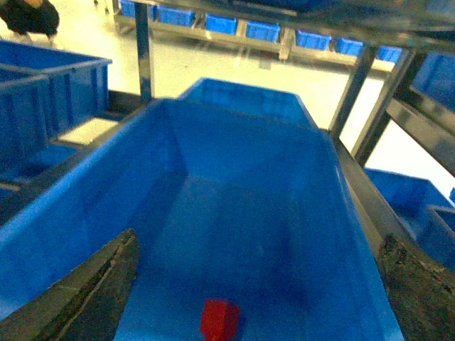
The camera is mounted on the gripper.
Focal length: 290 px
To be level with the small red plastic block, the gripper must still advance 12 centimeters.
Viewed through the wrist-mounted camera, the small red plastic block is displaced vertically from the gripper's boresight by 23 centimeters down.
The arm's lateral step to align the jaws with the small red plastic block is 2 centimeters to the left.
